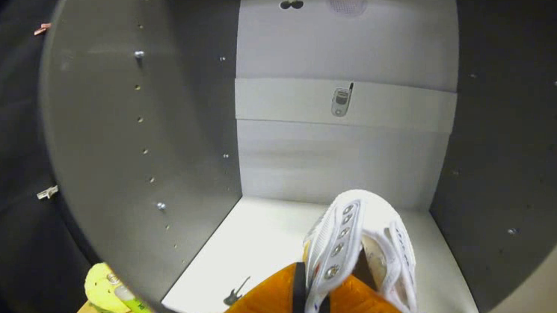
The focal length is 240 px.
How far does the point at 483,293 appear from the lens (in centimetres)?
14.7

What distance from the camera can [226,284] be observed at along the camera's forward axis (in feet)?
0.74

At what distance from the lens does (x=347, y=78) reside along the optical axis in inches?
12.74

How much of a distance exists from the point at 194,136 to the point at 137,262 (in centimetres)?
16.9

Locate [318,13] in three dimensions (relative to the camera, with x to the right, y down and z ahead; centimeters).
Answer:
(4.8, -23.7, 29.5)

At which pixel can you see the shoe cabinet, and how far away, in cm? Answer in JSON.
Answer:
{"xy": [344, 53], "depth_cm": 31.1}

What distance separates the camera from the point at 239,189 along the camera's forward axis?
1.370ft

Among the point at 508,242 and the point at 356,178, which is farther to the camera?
the point at 356,178

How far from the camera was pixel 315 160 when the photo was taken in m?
0.38

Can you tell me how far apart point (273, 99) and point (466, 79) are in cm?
28.8

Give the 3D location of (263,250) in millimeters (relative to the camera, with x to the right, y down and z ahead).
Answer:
(-22, 133, 283)

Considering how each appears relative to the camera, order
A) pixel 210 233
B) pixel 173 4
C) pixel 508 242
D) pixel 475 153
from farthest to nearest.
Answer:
1. pixel 210 233
2. pixel 475 153
3. pixel 173 4
4. pixel 508 242

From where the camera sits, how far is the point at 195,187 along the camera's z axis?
11.09 inches

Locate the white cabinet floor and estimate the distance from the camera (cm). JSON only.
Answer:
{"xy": [262, 240], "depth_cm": 30.5}

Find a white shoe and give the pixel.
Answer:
[362,243]

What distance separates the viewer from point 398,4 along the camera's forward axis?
26.0cm

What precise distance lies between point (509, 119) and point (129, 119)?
356 millimetres

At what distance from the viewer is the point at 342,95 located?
1.100 ft

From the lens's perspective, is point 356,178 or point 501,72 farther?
point 356,178

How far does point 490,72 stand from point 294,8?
28.5 centimetres
